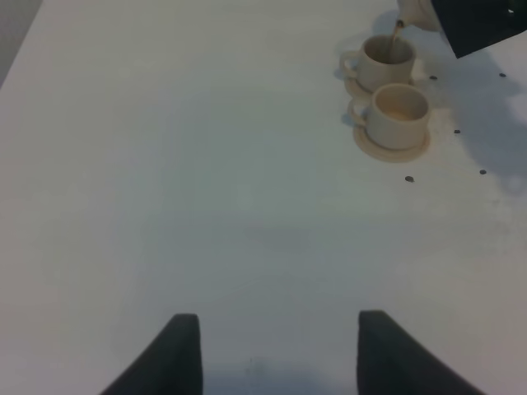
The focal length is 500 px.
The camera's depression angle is 54°.
